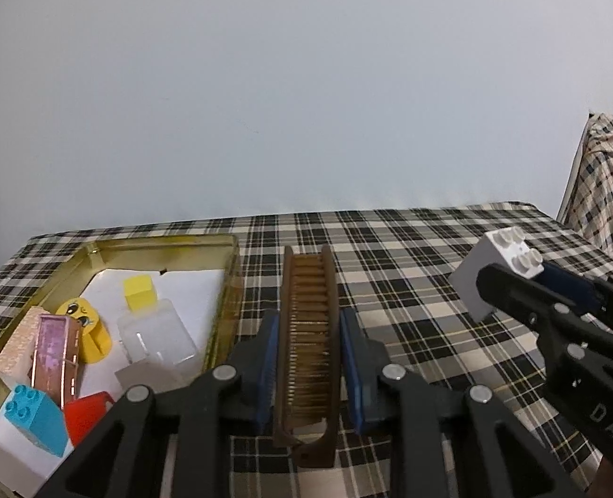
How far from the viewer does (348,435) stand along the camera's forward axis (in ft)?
0.478

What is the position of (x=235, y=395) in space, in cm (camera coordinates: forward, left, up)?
(7.3, 2.0, -4.2)

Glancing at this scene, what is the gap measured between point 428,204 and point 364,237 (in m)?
0.194

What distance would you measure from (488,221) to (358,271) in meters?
0.310

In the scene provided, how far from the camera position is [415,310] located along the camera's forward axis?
0.250m

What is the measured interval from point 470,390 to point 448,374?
0.141 metres

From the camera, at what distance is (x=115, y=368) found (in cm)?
17.4

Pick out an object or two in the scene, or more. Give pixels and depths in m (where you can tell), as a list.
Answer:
- yellow cube (140, 295): 0.225 m
- pink box (55, 357)
- brown comb (309, 324): 0.113 m
- yellow face toy (84, 324): 0.171 m
- blue-topped brick (32, 418)
- gold tin (227, 281): 0.214 m

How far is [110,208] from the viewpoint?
0.420 m

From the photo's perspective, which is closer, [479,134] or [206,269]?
[206,269]

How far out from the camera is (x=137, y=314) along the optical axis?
0.210 metres

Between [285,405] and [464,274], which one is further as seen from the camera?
[464,274]

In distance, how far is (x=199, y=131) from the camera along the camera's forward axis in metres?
0.390

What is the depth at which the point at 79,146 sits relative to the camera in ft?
1.178

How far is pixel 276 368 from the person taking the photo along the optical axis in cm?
10.2

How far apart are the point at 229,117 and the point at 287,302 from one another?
361 mm

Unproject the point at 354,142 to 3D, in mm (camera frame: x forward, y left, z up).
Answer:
(429, -75, 168)

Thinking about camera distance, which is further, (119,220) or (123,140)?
(119,220)
